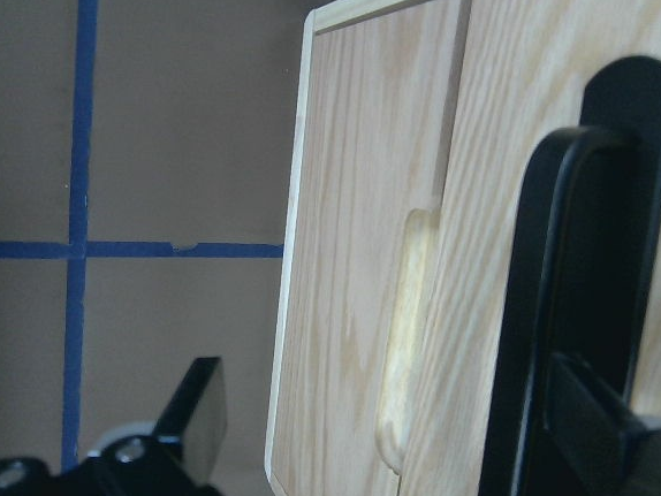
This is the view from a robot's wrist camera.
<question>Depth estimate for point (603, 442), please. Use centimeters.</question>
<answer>11.2 centimeters</answer>
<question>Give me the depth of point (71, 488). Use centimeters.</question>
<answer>10.0 centimeters</answer>
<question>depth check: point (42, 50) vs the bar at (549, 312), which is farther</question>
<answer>point (42, 50)</answer>
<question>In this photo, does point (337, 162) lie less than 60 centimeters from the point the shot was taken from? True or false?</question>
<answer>true</answer>
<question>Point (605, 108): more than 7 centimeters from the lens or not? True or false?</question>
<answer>true</answer>
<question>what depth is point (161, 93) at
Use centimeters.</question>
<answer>33.1 centimeters</answer>
